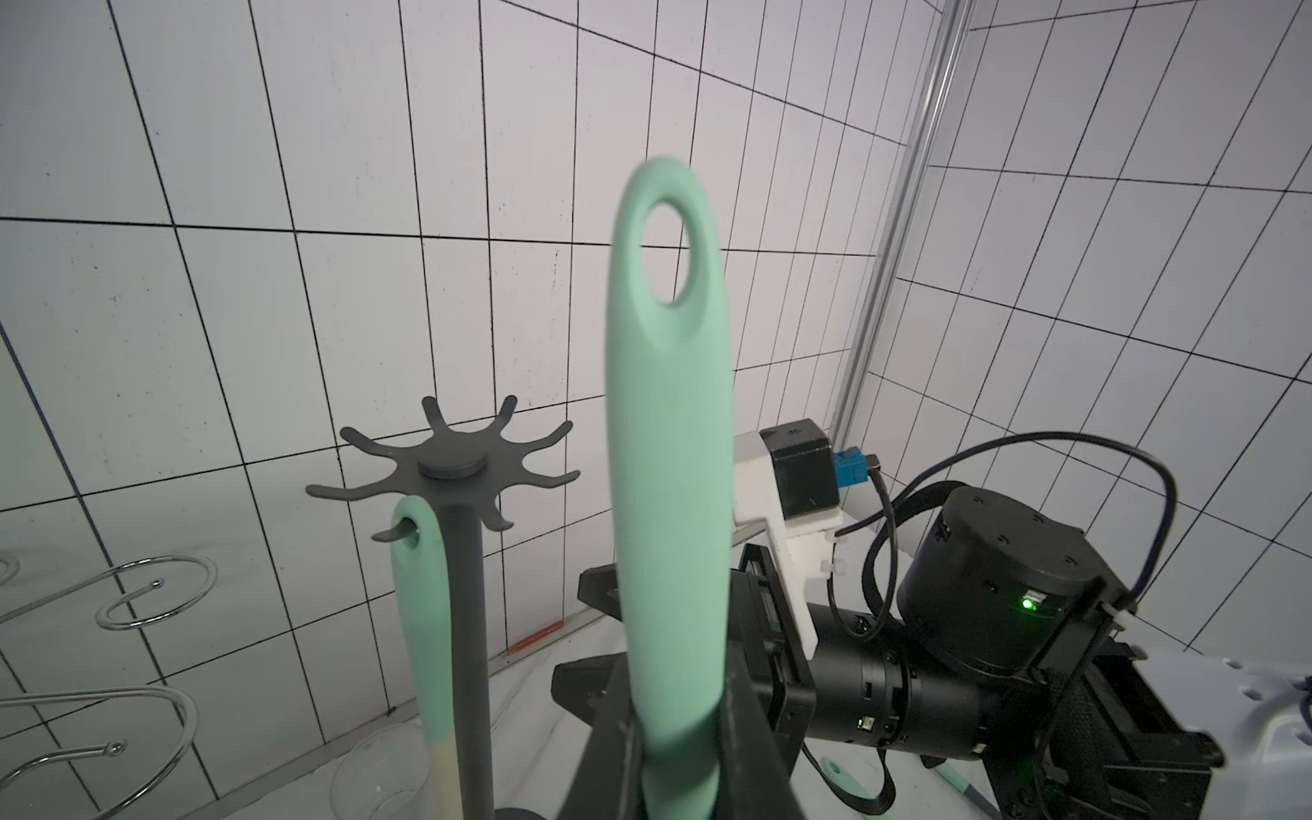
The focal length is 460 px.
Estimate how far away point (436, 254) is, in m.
0.383
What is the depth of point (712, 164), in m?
0.511
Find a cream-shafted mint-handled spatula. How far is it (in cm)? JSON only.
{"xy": [689, 493], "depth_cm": 6.0}
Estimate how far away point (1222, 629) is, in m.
0.560
